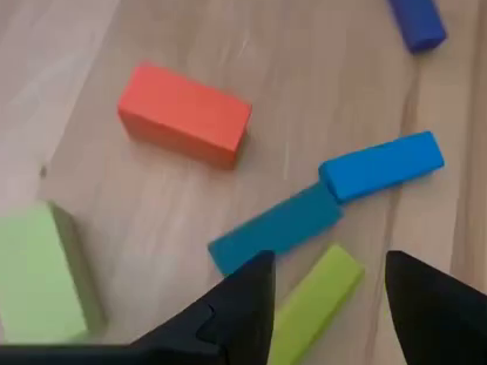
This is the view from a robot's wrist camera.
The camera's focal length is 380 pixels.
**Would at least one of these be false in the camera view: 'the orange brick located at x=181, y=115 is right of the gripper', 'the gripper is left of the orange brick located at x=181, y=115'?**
yes

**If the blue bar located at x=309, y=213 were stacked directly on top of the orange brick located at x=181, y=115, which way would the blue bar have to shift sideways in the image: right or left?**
left

